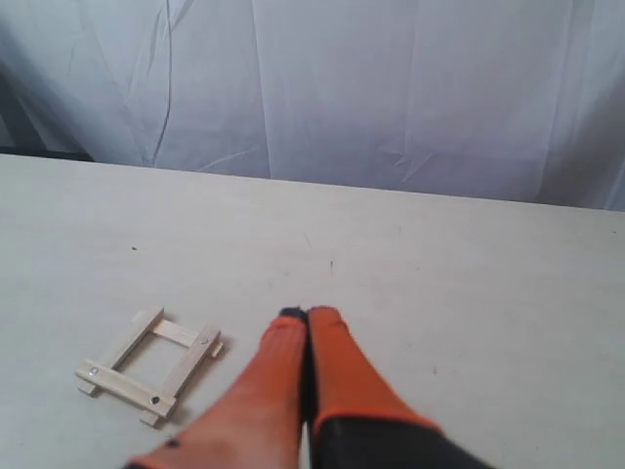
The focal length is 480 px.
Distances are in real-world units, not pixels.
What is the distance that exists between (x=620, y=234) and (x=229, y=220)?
1.731 ft

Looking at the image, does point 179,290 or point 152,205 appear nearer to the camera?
point 179,290

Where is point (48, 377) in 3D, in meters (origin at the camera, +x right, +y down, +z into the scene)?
(-0.261, 0.162, 0.483)

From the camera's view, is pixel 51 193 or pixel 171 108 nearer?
pixel 51 193

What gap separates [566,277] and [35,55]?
0.905 m

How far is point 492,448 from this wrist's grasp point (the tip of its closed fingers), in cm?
38.1

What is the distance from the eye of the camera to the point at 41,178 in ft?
2.534

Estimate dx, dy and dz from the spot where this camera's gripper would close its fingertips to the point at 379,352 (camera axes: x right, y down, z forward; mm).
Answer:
(71, 111, 381)

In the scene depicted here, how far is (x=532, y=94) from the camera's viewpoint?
0.701 m

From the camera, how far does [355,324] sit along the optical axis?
20.87 inches

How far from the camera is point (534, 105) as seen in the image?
0.710 metres

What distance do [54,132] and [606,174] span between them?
0.997 metres

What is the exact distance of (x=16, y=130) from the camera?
99.5 cm

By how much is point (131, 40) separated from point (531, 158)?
66.6 cm

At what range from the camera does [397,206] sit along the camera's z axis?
2.301ft

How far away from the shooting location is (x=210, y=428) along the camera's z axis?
67mm

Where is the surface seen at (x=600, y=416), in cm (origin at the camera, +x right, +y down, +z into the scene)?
(26.4, 18.5, 44.3)

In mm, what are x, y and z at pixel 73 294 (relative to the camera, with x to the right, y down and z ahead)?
(-279, 95, 571)

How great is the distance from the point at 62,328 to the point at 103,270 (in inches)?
3.61

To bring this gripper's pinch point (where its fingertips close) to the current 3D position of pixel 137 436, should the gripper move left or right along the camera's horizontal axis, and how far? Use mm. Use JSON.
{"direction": "left", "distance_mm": 155}

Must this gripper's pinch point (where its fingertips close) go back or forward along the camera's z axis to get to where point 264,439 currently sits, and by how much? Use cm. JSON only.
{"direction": "back", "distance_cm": 5.5}

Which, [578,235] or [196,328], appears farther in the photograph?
[578,235]

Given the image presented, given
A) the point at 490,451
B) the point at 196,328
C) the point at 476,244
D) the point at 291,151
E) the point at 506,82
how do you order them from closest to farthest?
the point at 490,451 < the point at 196,328 < the point at 476,244 < the point at 506,82 < the point at 291,151

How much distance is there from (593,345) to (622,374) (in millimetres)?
38

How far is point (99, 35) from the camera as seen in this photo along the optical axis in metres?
0.793

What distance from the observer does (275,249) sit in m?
0.629

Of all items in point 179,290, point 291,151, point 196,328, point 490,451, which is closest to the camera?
point 490,451
